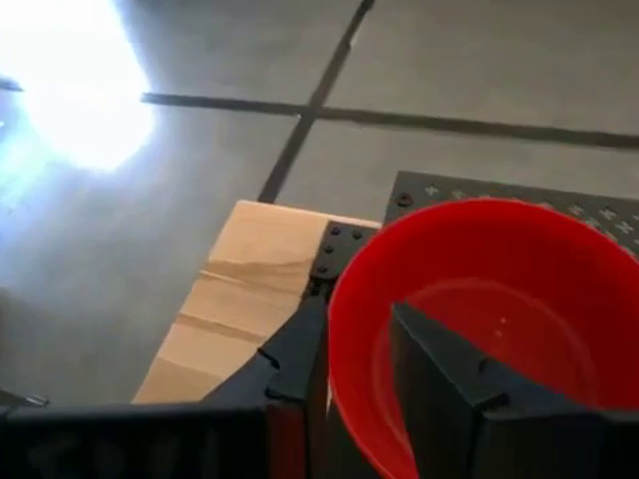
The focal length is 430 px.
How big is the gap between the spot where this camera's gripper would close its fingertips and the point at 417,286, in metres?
0.095

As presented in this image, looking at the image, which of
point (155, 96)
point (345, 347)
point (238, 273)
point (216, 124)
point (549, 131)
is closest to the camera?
point (345, 347)

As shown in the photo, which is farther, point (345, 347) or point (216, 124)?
point (216, 124)

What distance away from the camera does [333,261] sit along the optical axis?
380 mm

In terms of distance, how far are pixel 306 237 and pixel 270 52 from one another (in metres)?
2.015

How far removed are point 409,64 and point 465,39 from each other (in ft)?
0.997

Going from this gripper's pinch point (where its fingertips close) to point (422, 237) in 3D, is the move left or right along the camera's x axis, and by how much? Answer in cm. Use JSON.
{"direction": "right", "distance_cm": 3.4}

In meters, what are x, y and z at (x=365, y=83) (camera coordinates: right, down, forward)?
(0.203, -0.689, 1.901)

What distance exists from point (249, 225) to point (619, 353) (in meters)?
0.346

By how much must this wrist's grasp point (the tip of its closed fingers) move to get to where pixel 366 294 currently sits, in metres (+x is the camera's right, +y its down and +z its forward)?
(0.009, 0.004, 0.075)

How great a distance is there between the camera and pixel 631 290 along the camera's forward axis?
0.154 metres

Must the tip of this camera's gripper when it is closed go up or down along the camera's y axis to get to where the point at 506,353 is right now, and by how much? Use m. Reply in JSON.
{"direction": "down", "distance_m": 0.028}

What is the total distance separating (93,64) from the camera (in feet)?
8.039

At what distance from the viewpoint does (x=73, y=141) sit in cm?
205.8

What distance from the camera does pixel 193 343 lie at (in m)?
0.381

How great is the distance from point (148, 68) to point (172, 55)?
0.491ft

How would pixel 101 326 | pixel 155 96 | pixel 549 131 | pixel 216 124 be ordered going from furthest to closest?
pixel 155 96, pixel 216 124, pixel 549 131, pixel 101 326

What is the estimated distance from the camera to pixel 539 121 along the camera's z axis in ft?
5.263

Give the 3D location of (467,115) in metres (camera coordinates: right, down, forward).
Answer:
(0.582, -0.488, 1.684)

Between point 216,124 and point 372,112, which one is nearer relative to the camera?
point 372,112

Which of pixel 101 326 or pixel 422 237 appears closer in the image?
pixel 422 237

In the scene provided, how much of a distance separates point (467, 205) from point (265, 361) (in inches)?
5.35

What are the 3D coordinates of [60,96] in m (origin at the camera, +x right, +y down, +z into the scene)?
(-1.398, -0.773, 2.326)

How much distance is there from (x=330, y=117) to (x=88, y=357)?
1262 millimetres

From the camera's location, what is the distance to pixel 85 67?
8.057 feet

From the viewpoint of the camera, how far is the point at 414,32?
207.0 cm

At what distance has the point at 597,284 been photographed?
165 mm
